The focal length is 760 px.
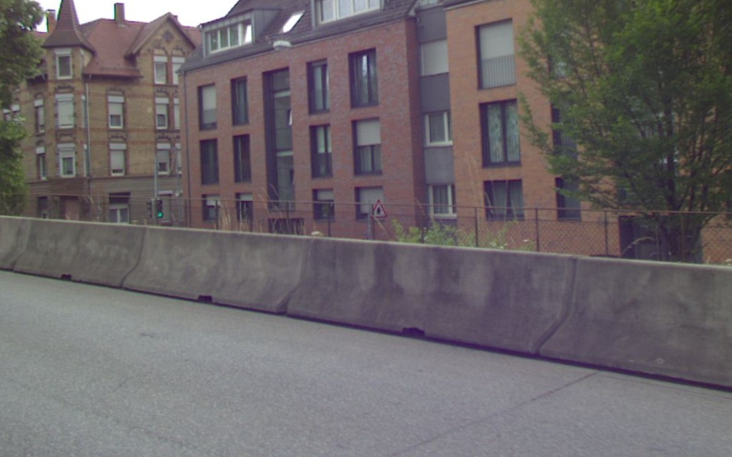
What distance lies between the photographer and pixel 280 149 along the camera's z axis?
117 ft

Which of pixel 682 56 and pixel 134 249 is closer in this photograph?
pixel 682 56

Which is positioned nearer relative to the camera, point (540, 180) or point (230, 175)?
point (540, 180)

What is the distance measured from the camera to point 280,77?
36492mm

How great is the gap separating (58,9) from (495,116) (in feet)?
115

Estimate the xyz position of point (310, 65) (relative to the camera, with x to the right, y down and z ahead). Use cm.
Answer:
(-246, -709, 3329)

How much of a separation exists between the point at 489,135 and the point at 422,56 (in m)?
4.66

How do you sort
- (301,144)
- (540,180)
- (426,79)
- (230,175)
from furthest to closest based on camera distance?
(230,175) > (301,144) > (426,79) > (540,180)

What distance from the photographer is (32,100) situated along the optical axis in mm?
51537

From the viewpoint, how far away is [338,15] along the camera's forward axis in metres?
32.6

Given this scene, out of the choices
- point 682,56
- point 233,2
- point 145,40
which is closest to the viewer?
point 682,56

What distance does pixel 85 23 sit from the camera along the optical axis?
5465 centimetres

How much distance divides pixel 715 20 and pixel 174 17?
4939 centimetres

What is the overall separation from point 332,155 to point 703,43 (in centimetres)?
2390

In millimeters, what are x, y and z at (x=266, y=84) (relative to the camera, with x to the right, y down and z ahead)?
(-4729, -6688, 35573)

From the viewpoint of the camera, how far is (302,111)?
33.5m

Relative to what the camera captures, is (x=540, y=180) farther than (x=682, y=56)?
Yes

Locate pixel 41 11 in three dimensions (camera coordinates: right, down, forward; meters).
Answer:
(-11.45, -7.42, 26.02)

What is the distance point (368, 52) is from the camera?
31.1 m

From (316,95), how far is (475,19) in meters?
9.01

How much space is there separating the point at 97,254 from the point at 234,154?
27.2m

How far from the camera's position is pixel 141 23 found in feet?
184

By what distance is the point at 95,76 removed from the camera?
5032 cm
